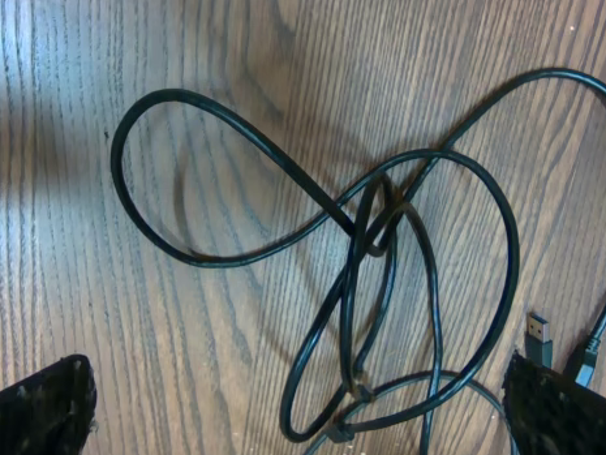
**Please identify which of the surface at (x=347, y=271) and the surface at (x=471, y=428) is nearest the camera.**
The surface at (x=347, y=271).

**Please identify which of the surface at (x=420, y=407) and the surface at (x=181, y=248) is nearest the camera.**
The surface at (x=181, y=248).

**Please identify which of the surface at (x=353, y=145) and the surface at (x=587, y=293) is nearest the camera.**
The surface at (x=353, y=145).

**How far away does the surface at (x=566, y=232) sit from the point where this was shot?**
243 mm.

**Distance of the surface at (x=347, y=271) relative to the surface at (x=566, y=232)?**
130 mm.

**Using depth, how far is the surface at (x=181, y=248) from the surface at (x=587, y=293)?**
241 mm.

